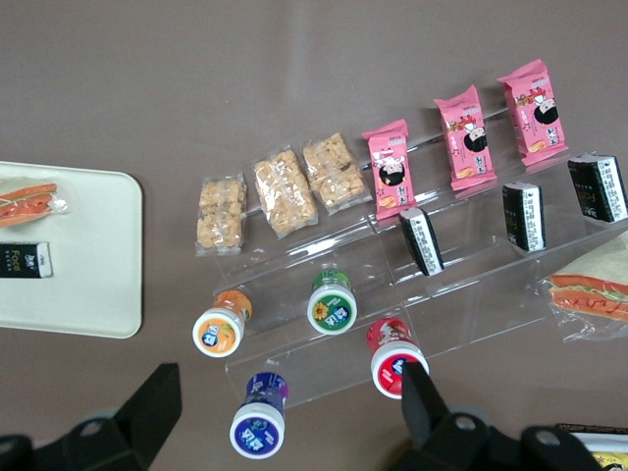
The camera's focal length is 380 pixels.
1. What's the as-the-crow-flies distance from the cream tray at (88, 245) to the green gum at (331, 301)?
about 0.413 m
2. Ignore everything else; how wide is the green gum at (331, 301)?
about 0.053 m
